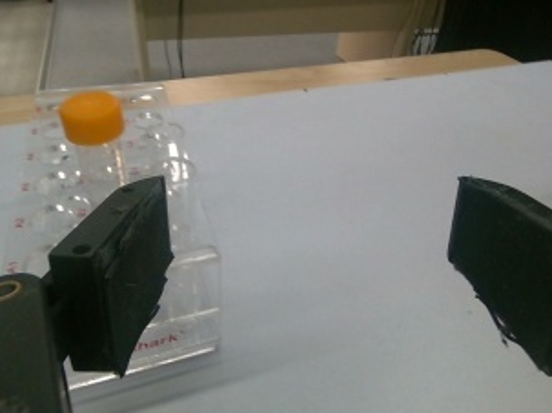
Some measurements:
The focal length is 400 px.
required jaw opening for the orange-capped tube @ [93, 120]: 20 millimetres
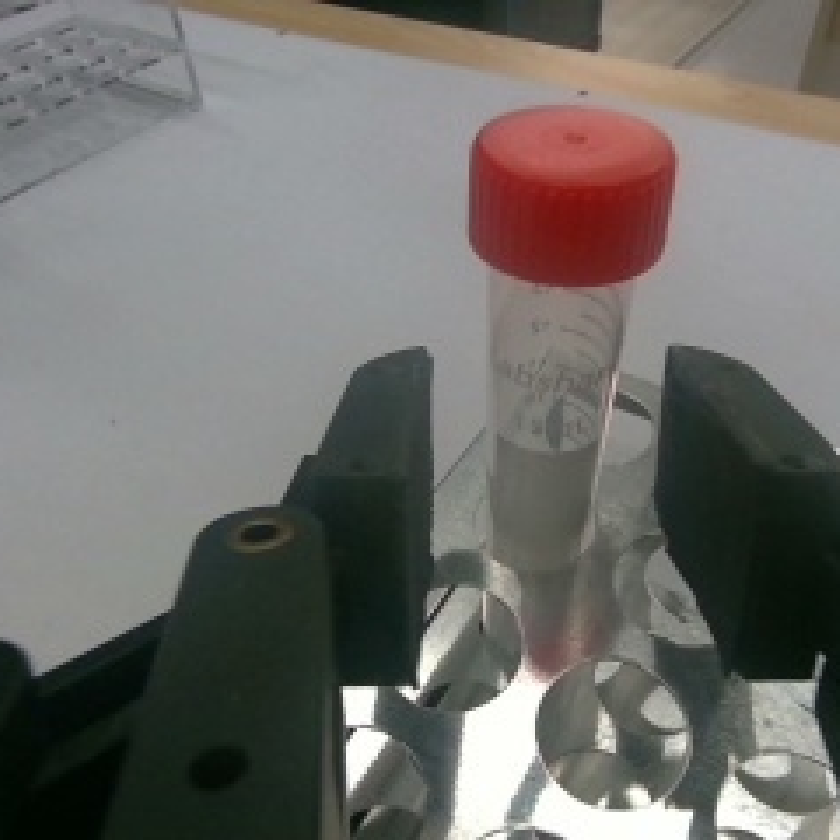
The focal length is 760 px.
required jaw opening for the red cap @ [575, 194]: 20 millimetres
